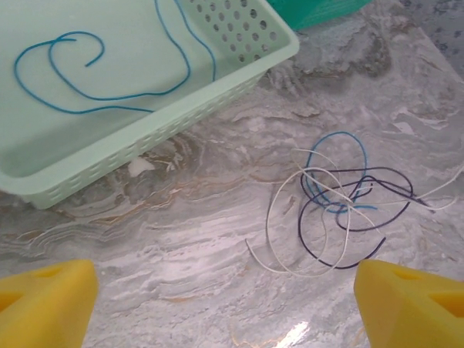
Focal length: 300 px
Query: Is the teal basket seen at (305, 1) located at a straight-line distance of at most 40cm from the gripper's fingertips? (yes/no)
Result: Yes
Query: Along the camera's axes, how far is it from the light green basket seen at (42, 153) to the teal basket seen at (305, 1) in each of left/right, up/down and forward/back? I need it in cm. A rough figure will do.
Result: 23cm to the right, 17cm up and 10cm forward
